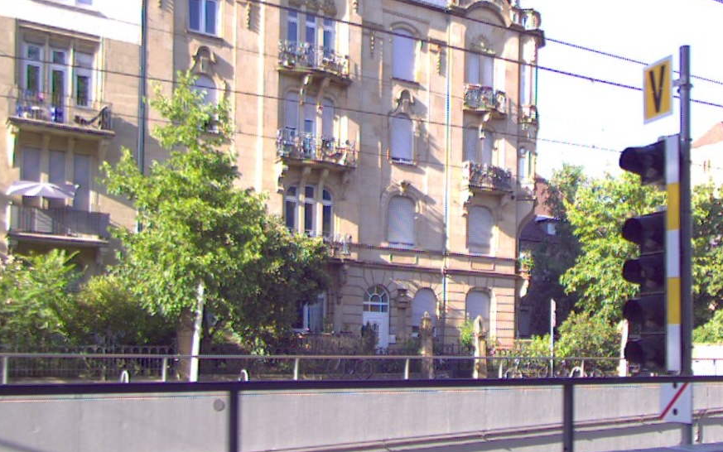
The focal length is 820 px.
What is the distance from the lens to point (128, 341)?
29.0m

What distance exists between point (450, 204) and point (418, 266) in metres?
3.28

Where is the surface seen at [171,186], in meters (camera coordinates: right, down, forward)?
(-4.76, -0.91, 21.23)

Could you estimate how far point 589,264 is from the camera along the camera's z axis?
96.9 ft

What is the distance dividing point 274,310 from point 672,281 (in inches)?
855

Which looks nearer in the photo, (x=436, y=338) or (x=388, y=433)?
(x=388, y=433)

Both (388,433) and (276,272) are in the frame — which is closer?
(388,433)

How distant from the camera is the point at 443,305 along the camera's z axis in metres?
36.6

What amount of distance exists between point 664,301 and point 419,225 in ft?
103

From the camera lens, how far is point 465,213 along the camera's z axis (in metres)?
38.1

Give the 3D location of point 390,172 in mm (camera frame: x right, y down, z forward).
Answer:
(1314, -2204, 36201)

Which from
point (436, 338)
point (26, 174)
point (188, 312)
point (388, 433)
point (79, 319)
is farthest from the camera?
point (436, 338)

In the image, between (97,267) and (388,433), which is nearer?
(388,433)

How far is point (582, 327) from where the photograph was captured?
35.2 meters

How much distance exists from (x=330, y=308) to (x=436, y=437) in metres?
20.6

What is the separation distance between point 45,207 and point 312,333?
33.7 feet

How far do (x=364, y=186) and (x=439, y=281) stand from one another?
5.33 m

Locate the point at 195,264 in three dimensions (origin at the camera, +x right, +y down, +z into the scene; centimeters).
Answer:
(-397, 91, 1999)

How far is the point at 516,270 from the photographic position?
39076 millimetres

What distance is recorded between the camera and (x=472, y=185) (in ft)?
122

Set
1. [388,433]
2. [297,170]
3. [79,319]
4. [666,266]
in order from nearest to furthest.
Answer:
[666,266] → [388,433] → [79,319] → [297,170]

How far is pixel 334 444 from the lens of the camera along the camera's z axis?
12.3 meters

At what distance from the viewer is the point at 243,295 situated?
24409 mm
